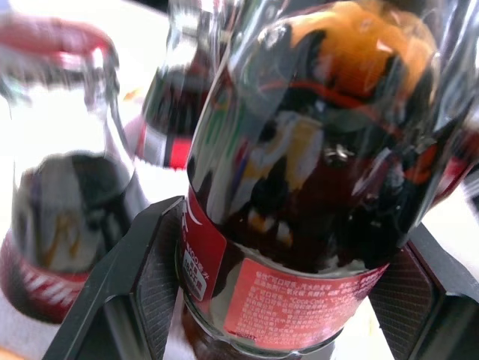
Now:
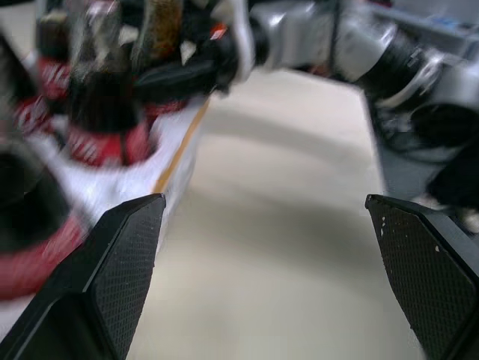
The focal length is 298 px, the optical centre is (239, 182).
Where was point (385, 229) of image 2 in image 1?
on the gripper
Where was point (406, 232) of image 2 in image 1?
on the gripper
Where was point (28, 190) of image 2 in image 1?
on the gripper
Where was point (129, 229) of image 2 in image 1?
on the gripper
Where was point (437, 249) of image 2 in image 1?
on the gripper
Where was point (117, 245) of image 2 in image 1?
on the gripper
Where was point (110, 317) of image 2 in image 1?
on the gripper
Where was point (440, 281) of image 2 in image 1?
on the gripper
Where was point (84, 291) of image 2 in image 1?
on the gripper
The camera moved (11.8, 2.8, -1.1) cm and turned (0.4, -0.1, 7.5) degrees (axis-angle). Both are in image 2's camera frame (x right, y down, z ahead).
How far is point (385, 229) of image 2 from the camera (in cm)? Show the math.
In image 1: it moves with the camera, so can't triangulate
Estimated depth ≈ 9.0 cm
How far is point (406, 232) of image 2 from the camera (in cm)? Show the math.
In image 1: it moves with the camera, so can't triangulate
Estimated depth ≈ 7.8 cm
